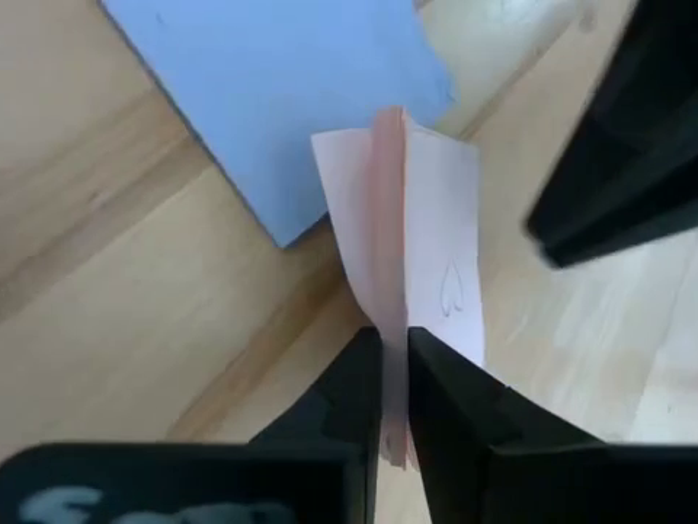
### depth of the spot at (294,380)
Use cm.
12.1

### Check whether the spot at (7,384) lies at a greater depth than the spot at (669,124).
No

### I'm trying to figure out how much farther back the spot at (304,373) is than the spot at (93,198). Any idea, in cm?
2.9

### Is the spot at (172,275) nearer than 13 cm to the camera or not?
Yes

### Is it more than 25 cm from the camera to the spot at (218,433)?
No

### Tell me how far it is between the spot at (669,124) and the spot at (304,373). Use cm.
10.7

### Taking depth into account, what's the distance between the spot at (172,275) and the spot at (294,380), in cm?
4.1

